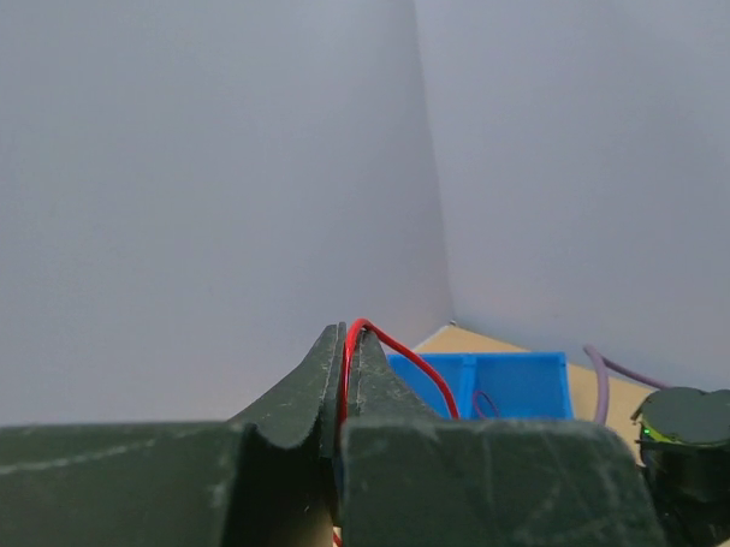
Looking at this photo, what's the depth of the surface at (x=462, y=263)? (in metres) Looks like 1.05 m.
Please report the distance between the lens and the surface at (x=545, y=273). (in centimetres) Roughly 90 cm from the viewpoint.
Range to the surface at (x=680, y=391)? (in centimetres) The camera is 33 cm from the surface at (x=680, y=391).
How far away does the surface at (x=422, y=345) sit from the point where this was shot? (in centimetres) Close to 106 cm.
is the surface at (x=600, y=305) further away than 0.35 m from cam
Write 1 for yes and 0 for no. 1
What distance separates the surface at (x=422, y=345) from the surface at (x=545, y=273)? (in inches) 12 in
